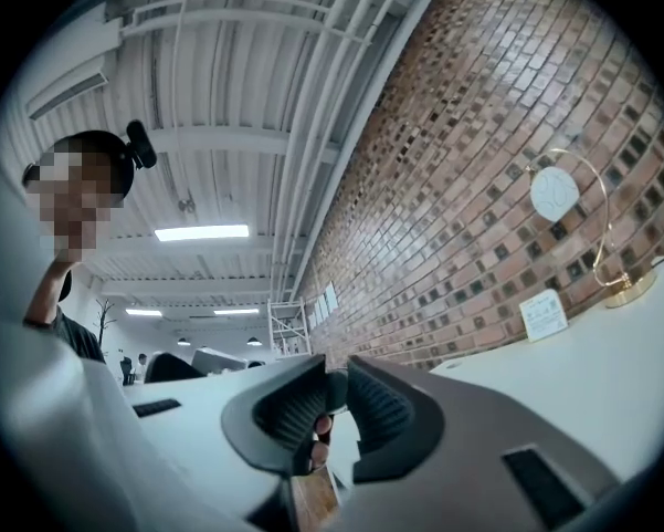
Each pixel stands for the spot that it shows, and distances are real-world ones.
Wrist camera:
**Question:** Between pixel (x=217, y=258) and pixel (x=459, y=221), how far is it? Tell me briefly.
**Answer:** I'd say 3.65 m.

**Question:** Camera-to-pixel (x=217, y=258) range? Tell me briefly.
**Answer:** The depth is 2.93 m.

**Question:** Which would the camera see as farther away: pixel (x=204, y=322) or pixel (x=278, y=271)? Tell me briefly.
**Answer:** That's pixel (x=204, y=322).

**Question:** Okay, how far behind pixel (x=330, y=178) does pixel (x=298, y=342) sit? Tell me briefly.
**Answer:** Just about 1.13 m.

**Question:** Is it the case that pixel (x=238, y=272) is closer to the camera than pixel (x=459, y=221)?
**Answer:** Nope.

